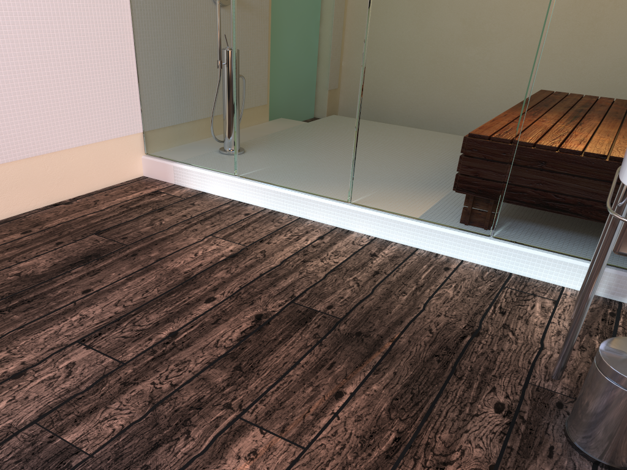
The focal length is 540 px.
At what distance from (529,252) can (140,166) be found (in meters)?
2.21

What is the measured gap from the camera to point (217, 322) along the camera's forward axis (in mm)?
1874

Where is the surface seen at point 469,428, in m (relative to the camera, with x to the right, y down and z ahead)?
(0.43, 0.47, 1.48)

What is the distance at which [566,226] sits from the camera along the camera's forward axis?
2.16 m

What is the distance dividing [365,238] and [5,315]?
1512 millimetres

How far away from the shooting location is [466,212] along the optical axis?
2348mm

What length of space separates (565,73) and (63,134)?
89.7 inches

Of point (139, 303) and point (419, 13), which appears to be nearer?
point (139, 303)

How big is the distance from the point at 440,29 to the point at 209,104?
126cm

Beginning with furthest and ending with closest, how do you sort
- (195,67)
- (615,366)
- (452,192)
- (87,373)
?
(195,67) > (452,192) > (87,373) > (615,366)

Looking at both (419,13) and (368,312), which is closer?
(368,312)

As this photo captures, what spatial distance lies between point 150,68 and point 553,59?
202 centimetres

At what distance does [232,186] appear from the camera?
293 cm

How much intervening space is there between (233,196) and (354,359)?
1503 millimetres

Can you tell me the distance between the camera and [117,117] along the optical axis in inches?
116

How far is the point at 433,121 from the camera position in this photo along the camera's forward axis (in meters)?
2.26

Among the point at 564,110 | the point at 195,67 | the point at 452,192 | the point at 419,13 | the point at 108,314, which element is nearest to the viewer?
the point at 108,314

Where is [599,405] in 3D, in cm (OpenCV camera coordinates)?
(70, 37, 134)

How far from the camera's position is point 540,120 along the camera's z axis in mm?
2053

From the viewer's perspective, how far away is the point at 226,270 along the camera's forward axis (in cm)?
221

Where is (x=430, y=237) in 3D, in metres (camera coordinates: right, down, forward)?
(0.53, -0.09, 2.45)

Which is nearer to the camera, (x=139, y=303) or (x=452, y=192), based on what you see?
(x=139, y=303)

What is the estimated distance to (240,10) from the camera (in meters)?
2.53
